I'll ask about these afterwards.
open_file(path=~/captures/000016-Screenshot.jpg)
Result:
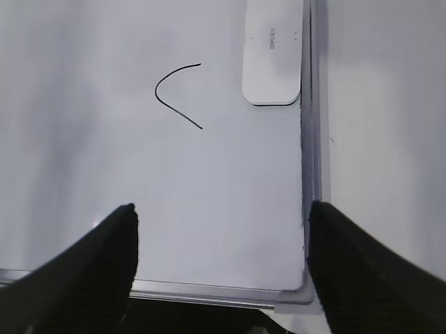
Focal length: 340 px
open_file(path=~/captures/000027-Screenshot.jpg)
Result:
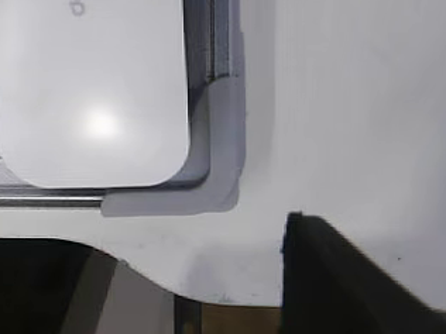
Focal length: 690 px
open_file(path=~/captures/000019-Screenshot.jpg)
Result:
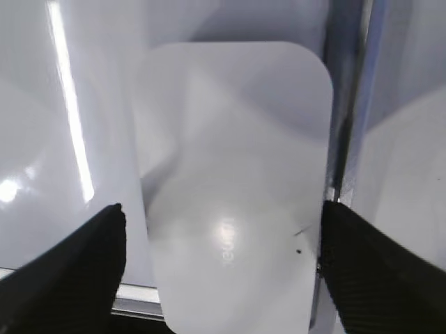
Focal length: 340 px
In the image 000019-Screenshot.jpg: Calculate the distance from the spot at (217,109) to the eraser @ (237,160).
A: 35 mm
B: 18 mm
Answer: B: 18 mm
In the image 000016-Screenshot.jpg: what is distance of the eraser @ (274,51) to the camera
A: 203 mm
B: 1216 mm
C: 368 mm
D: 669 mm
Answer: C: 368 mm
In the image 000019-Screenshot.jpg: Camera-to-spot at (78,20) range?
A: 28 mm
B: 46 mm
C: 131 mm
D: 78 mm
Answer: C: 131 mm
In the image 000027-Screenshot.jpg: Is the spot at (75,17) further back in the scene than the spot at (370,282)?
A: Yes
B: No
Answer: A: Yes
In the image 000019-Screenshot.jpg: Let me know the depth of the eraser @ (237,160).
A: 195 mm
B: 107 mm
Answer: B: 107 mm
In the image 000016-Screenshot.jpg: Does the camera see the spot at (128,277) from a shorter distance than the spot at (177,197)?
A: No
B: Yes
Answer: B: Yes
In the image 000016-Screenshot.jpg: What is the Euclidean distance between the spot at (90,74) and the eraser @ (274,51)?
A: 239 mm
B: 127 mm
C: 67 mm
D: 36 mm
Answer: A: 239 mm
